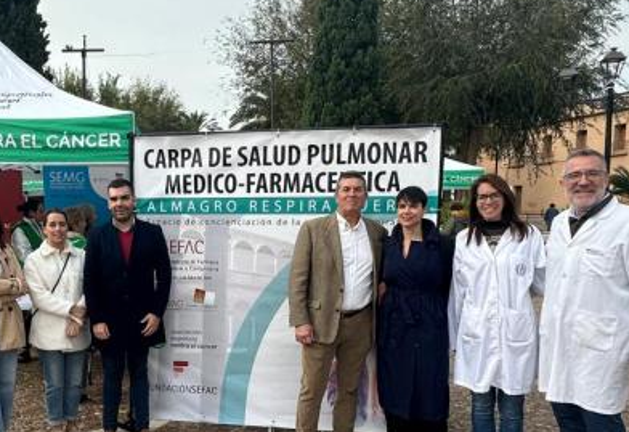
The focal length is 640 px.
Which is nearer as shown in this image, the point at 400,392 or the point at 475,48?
the point at 400,392

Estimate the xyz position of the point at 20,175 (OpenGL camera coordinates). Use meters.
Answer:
(-3.93, 0.53, -8.19)

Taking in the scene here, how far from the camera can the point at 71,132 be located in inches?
188

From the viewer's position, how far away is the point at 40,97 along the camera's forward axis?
18.5ft

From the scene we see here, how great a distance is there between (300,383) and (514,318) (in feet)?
4.82

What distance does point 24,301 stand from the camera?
154 inches

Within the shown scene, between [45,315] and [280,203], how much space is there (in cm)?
172

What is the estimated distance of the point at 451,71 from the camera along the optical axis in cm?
1931

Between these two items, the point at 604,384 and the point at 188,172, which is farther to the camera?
the point at 188,172

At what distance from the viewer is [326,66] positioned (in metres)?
18.5

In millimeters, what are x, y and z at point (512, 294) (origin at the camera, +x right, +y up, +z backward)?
(1050, -437, -3528)

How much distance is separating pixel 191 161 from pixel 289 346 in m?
1.46

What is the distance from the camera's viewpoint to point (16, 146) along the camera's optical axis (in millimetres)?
4718

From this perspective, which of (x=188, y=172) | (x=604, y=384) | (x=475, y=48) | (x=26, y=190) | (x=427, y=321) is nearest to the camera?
(x=604, y=384)

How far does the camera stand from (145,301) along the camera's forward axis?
401 centimetres

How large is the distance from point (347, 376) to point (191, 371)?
1241mm

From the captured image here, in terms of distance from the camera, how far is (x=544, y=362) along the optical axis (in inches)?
132

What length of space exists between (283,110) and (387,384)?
73.2ft

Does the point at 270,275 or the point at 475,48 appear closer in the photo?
the point at 270,275

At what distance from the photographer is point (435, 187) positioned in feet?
13.8

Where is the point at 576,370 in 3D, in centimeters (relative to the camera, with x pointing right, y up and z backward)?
(126, -76, -318)

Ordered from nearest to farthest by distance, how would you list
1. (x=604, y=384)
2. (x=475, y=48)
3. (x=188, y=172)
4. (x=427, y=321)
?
(x=604, y=384) < (x=427, y=321) < (x=188, y=172) < (x=475, y=48)

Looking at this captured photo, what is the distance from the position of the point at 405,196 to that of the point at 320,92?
1542 centimetres
